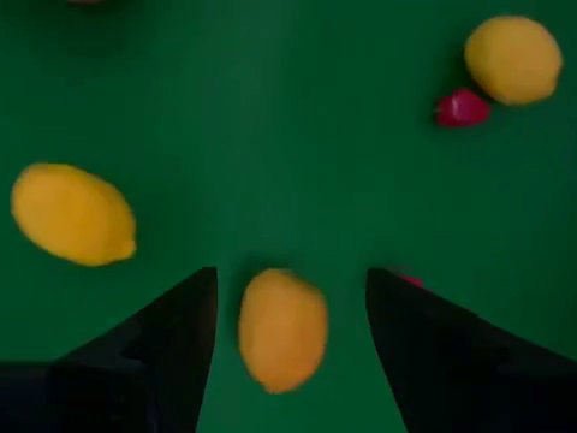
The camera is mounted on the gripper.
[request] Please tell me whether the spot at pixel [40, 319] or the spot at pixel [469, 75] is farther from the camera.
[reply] The spot at pixel [469, 75] is deeper.
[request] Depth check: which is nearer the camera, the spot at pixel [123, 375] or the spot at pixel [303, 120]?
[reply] The spot at pixel [123, 375] is closer to the camera.
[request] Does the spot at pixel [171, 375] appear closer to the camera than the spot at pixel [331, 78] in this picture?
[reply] Yes
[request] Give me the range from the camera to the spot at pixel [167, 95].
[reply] Close to 25.4cm.
